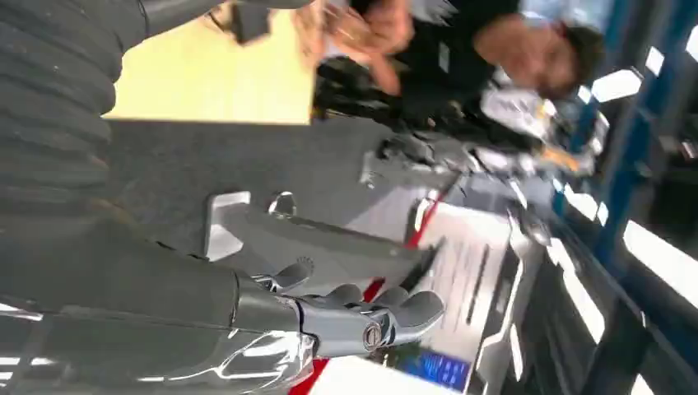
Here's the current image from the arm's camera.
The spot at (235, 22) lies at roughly 51 cm from the camera.
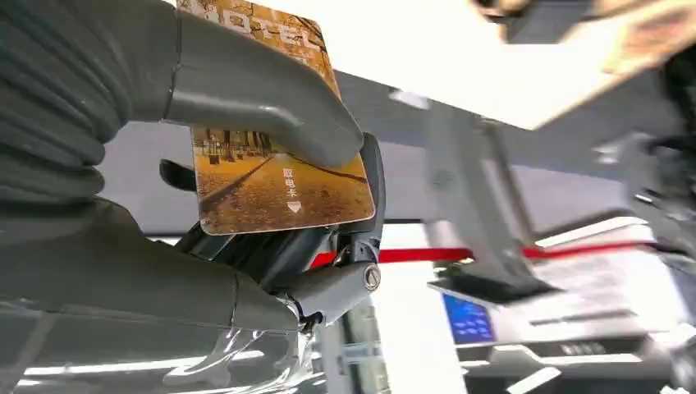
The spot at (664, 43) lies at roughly 45 cm from the camera.
